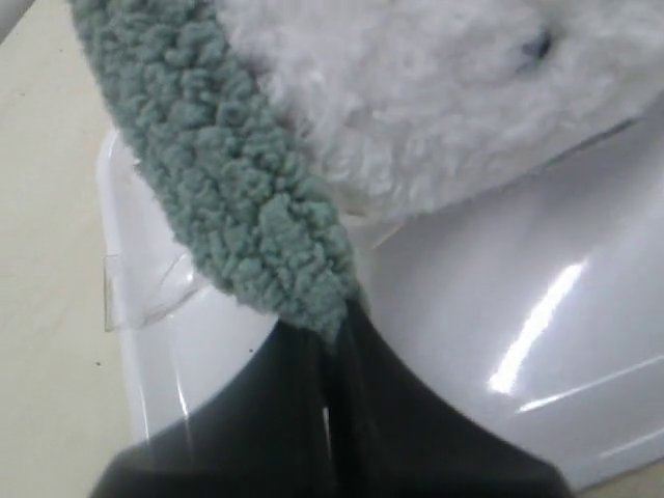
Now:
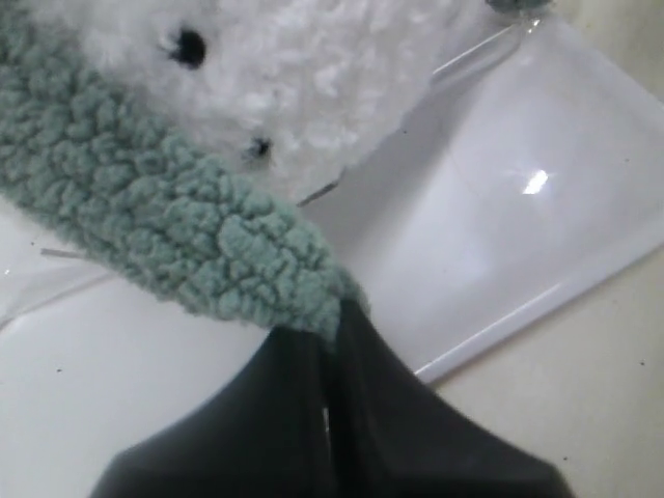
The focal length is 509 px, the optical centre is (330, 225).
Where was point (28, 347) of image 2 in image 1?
[220, 331]
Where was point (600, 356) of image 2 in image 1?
out of view
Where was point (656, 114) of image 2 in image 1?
out of view
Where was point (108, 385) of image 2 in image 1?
hidden
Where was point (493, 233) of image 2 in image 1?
out of view
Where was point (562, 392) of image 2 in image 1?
out of view
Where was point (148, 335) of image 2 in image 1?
hidden
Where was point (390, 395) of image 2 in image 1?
on the gripper
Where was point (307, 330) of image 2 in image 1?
on the gripper
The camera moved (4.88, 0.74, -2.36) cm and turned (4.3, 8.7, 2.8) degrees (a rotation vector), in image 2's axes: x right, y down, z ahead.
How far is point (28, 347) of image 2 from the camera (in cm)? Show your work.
In image 1: (220, 331)
Lens distortion: small
Without the rotation = (220, 331) rotated by (-4.3, -8.7, -2.8) degrees = (139, 385)
Disparity in x = 139 - 28 = 111 px
Pixels from centre = 139 - 330 = -191 px
Depth = (focal length * move right - pixels from centre * move ahead) / disparity = (509 * 4.88 - (-191) * (-2.36)) / 111 = (2483.92 - 450.76) / 111 = 2033.16 / 111 = 18.3 cm
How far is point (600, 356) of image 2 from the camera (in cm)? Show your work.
In image 1: out of view, so can't triangulate
Depth ≈ 13.9 cm
